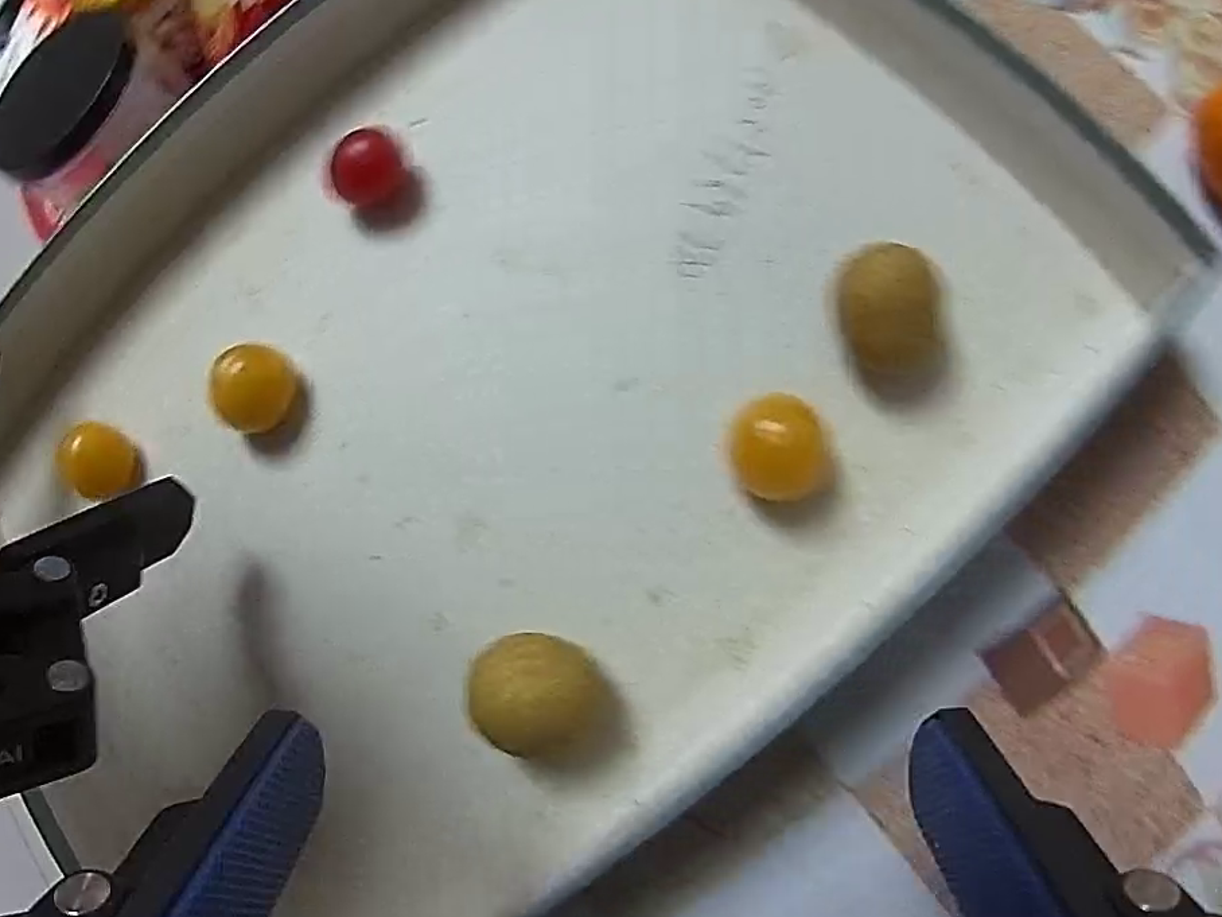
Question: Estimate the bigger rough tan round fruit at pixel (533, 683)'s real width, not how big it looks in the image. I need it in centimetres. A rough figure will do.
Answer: 3 centimeters

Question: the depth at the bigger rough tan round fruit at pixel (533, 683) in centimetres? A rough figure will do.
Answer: 16 centimeters

